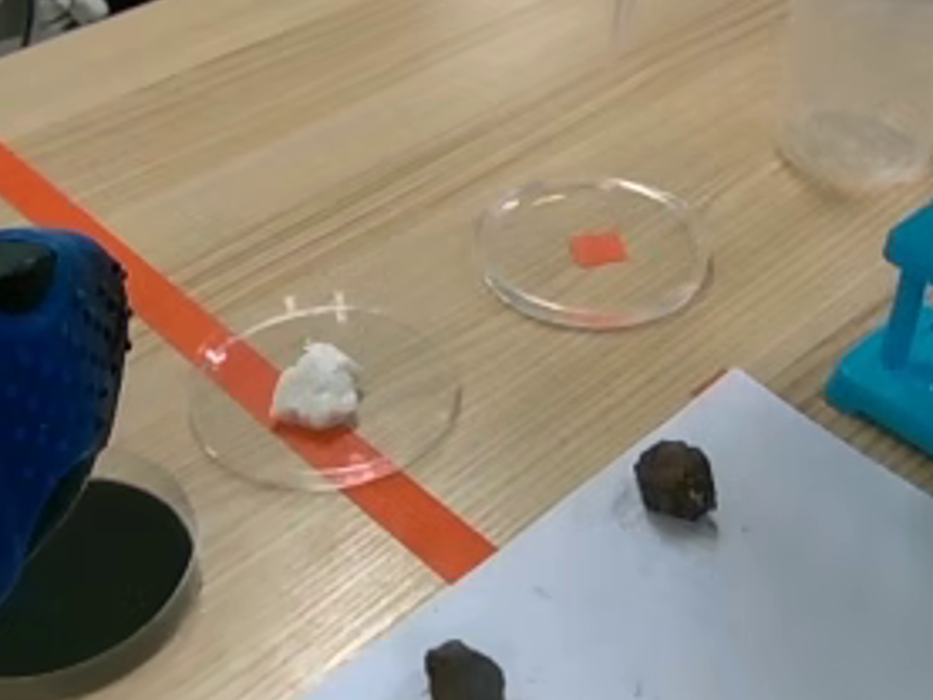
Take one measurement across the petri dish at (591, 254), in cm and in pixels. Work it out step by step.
Actual size ≈ 9.0 cm
Opposite edges: (479, 254), (709, 254)
Size in pixels = 709 - 479 = 230 px
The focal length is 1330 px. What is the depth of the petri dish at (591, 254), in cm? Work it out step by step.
Depth = focal length * actual size / size in pixels = 1330 * 9.0 / 230 = 52.0 cm
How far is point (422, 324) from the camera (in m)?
0.486
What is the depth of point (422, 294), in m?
0.500
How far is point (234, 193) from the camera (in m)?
0.547
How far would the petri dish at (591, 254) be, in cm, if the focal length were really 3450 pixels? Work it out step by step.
Depth = focal length * actual size / size in pixels = 3450 * 9.0 / 230 = 135.0 cm
